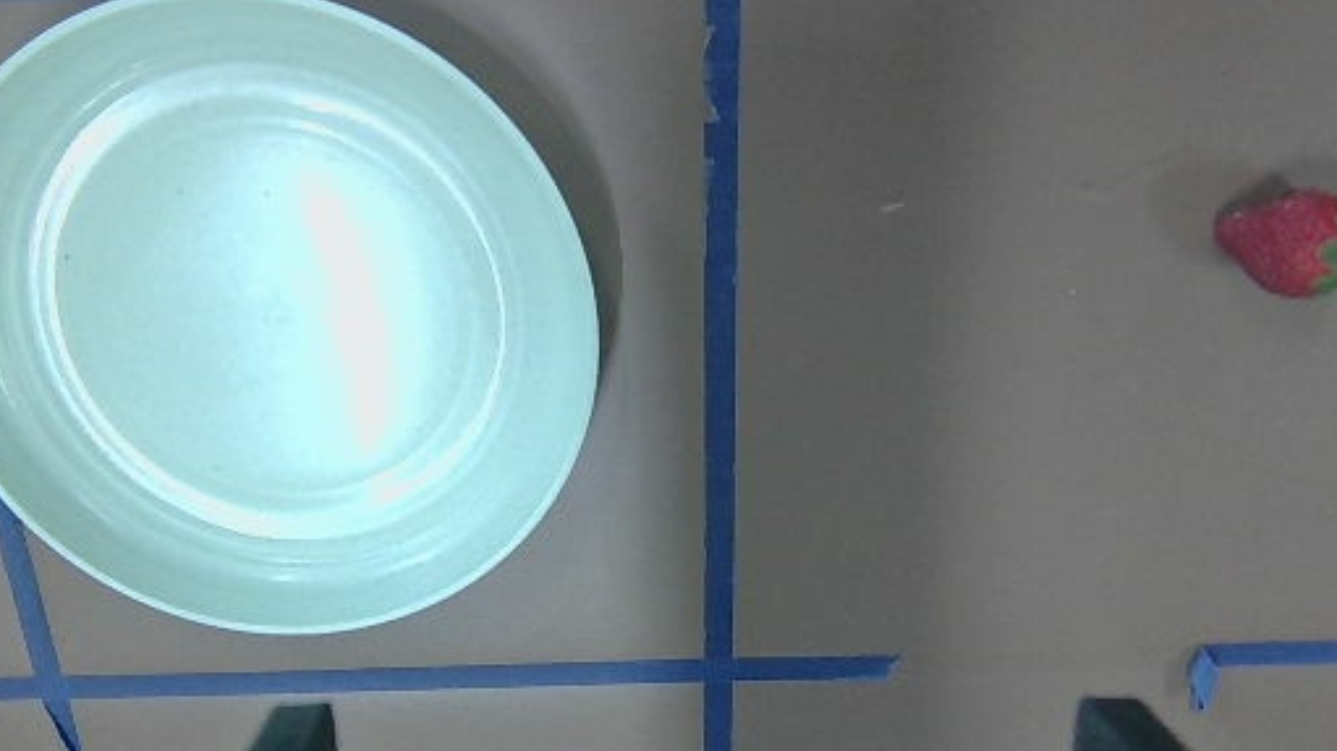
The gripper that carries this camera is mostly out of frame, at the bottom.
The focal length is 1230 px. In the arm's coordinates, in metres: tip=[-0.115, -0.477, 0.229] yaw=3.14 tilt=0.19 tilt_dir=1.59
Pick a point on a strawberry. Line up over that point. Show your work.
Strawberry: pixel (1293, 239)
Going straight down, the gripper lands at: (663, 268)
Offset right in the image ≈ 0.175 m
Offset up in the image ≈ 0.011 m
Image right, in the arm's axes = (cos(yaw), sin(yaw)) = (cos(3.14), sin(3.14)) = (-1.000, 0.002)
Image up, in the arm's axes = (-sin(yaw), cos(yaw)) = (-0.002, -1.000)
Move = offset right × image right + offset up × image up = 0.175 × (-1.000, 0.002) + 0.011 × (-0.002, -1.000) = (-0.175, -0.011) m
Goal = tip + move = (-0.115, -0.477) + (-0.175, -0.011) = (-0.290, -0.488) m
Distance to move = √((-0.175)² + (-0.011)²) = 0.175 m
Lined up before moving (within 0.02 m)? 0.175 ≥ 0.02, so no
